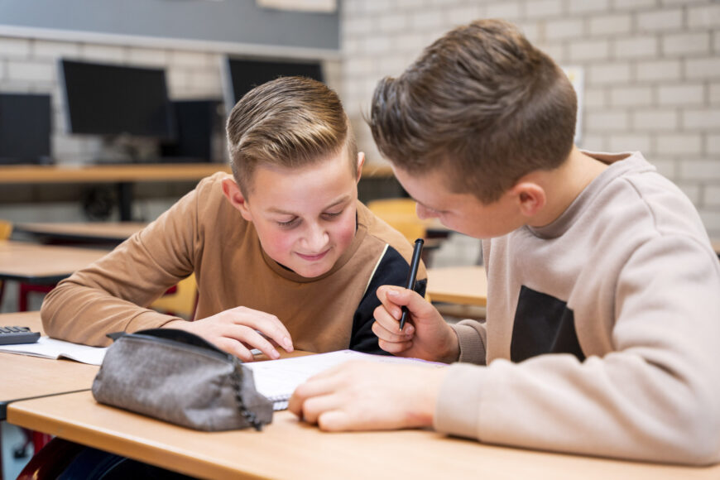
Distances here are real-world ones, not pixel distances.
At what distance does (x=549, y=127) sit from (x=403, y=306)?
15.3 inches

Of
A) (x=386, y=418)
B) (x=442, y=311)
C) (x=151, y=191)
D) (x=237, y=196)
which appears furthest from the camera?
(x=151, y=191)

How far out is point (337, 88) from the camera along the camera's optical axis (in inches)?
249

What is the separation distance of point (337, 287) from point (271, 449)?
70 centimetres

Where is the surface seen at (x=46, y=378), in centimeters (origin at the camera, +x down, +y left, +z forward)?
(18, 40, 108)

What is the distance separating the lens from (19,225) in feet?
13.3

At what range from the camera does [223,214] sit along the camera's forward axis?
1545 millimetres

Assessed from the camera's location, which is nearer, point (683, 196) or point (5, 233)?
point (683, 196)

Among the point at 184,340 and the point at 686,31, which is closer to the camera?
the point at 184,340

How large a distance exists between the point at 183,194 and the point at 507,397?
15.7 feet

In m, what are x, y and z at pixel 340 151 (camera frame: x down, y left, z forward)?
(-0.14, 0.03, 1.34)

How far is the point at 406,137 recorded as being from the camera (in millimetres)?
893

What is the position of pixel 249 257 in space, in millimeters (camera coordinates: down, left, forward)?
(32, 199, 1509)

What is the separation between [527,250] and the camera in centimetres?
107

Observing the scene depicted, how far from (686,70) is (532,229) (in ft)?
14.4

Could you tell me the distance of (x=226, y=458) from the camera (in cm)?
74

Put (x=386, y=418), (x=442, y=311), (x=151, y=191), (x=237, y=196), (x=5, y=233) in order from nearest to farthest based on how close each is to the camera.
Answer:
(x=386, y=418) → (x=237, y=196) → (x=5, y=233) → (x=442, y=311) → (x=151, y=191)

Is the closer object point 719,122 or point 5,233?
point 5,233

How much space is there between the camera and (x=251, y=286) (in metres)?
1.50

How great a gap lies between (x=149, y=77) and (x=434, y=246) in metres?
2.64

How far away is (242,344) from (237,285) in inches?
13.6

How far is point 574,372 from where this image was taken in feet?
2.49

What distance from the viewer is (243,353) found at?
115 centimetres
